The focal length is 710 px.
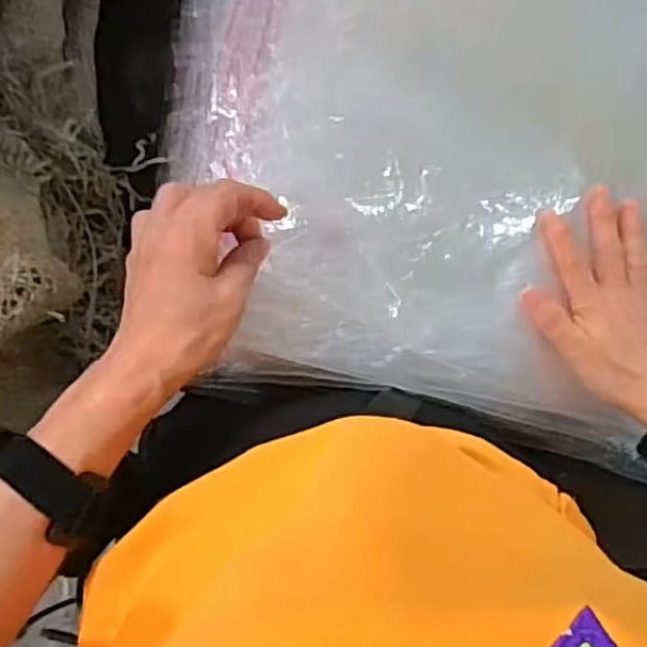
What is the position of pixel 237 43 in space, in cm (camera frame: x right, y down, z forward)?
(-5.1, -17.1, 44.1)

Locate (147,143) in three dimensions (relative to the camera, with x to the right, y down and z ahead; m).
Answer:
(-0.108, -0.112, 0.452)

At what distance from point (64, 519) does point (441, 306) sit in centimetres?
25.2

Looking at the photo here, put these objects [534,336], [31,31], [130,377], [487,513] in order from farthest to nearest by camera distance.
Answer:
1. [534,336]
2. [31,31]
3. [130,377]
4. [487,513]

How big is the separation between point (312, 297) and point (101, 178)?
0.151 metres

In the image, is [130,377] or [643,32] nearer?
[130,377]

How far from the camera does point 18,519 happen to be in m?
0.319

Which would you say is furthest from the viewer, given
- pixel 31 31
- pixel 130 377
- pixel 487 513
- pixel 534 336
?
pixel 534 336

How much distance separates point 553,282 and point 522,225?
1.73 inches

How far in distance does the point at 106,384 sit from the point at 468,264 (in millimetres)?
240

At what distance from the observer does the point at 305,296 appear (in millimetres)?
438

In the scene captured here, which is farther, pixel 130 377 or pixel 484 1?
pixel 484 1

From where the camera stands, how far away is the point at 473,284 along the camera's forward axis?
18.07 inches

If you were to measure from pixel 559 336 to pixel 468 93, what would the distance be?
16.9 cm

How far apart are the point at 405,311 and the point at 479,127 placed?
0.436ft

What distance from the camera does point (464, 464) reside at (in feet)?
1.092

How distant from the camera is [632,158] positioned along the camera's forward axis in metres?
0.478

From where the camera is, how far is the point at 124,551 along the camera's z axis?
1.124 feet

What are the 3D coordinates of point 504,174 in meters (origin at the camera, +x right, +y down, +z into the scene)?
(0.122, -0.099, 0.469)

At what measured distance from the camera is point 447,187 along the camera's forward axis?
460mm

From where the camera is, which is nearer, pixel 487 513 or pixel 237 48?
pixel 487 513

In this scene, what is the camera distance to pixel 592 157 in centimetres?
47.6

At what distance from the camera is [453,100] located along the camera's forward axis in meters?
0.458
